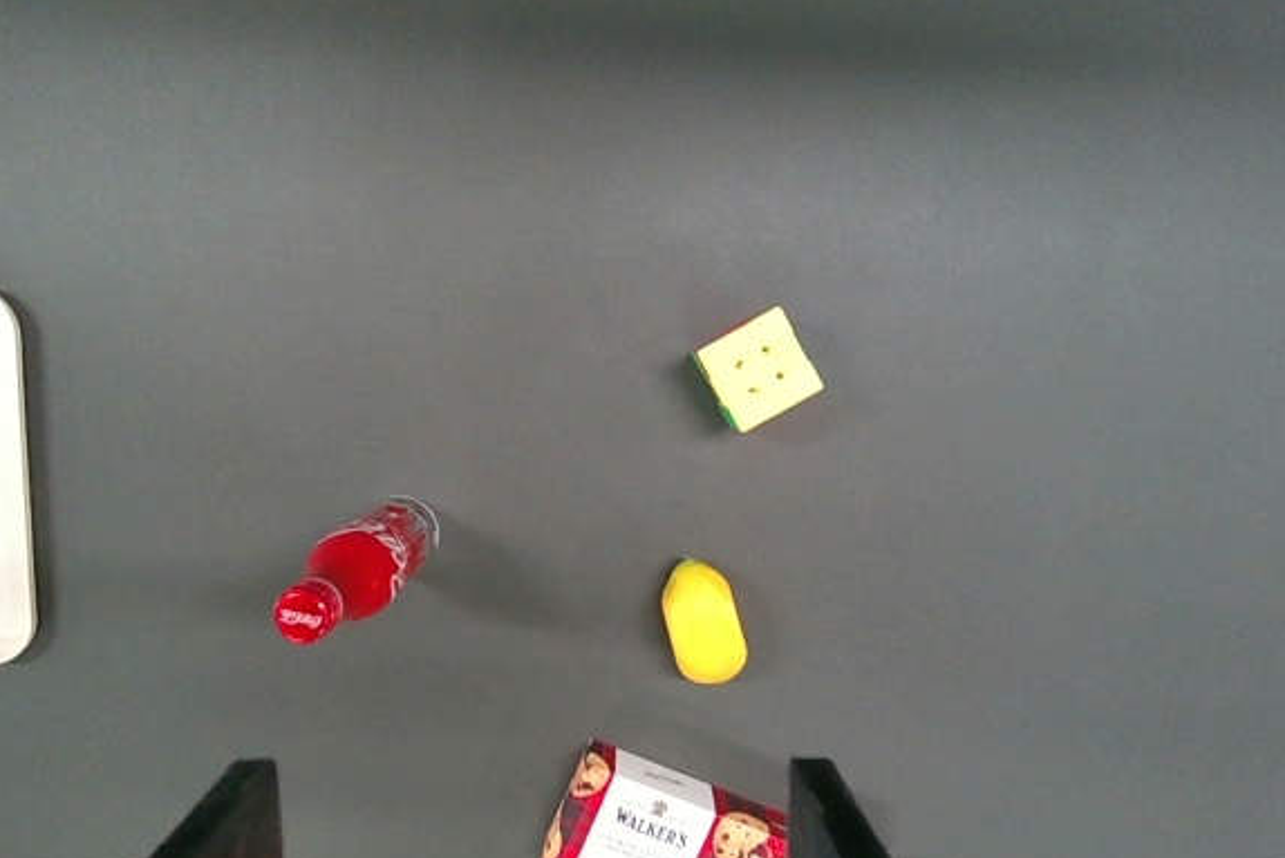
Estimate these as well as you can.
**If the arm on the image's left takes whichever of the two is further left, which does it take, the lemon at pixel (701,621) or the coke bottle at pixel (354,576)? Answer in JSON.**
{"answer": "the coke bottle"}

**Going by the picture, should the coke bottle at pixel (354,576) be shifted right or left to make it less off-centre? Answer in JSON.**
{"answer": "right"}

